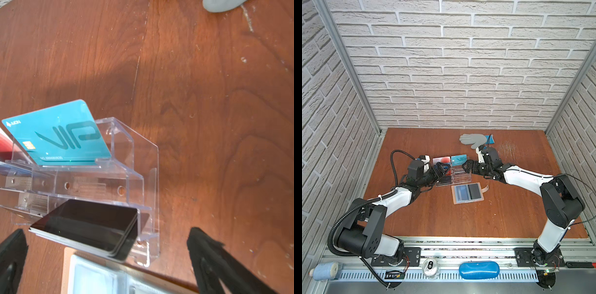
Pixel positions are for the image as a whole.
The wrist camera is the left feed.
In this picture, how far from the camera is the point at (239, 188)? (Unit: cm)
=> 15.9 centimetres
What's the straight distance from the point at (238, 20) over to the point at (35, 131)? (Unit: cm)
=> 20.8 centimetres
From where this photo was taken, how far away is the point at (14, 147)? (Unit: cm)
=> 12.7 centimetres
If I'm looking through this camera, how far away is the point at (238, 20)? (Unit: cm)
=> 18.0 centimetres
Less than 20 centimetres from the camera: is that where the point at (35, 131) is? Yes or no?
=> yes
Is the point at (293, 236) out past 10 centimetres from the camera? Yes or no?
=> yes
